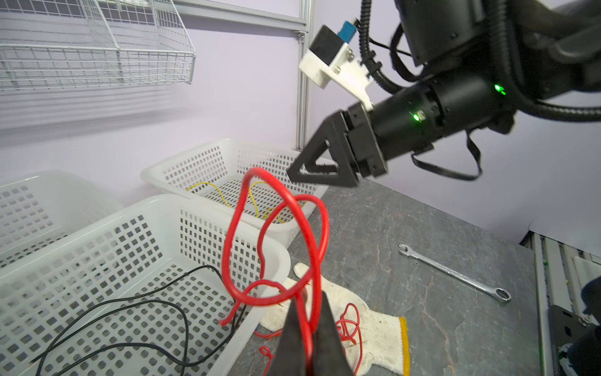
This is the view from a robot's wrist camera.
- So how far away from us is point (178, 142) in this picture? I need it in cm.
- Roughly 55.4 centimetres from the viewpoint.
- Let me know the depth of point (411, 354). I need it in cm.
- It's about 27.7 centimetres away.
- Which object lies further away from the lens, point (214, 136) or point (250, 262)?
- Point (214, 136) is further away.
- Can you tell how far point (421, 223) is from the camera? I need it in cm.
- I'd say 49.9 centimetres.
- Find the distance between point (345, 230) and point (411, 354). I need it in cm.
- I'd say 22.6 centimetres.
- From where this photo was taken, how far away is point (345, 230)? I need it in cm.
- It's 46.5 centimetres away.
